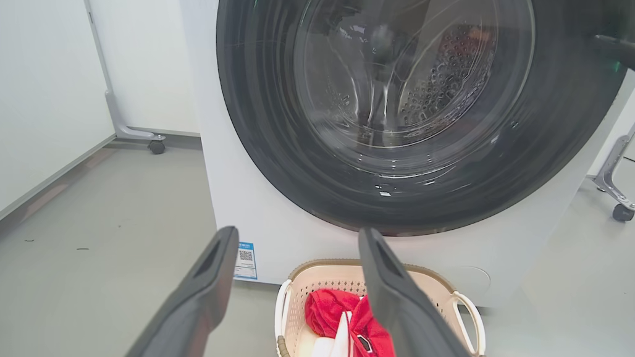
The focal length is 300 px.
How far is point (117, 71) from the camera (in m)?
1.04
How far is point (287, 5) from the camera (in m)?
0.36
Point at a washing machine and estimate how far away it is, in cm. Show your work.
Pixel: (406, 89)
Edges: (201, 138), (604, 138)
Size in the image = 604 − 201 = 403 px
True size ≈ 56.4 cm
Depth = focal length × true size / size in the image = 300 × 56.4 / 403 = 42.0 cm
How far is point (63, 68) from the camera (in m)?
0.86
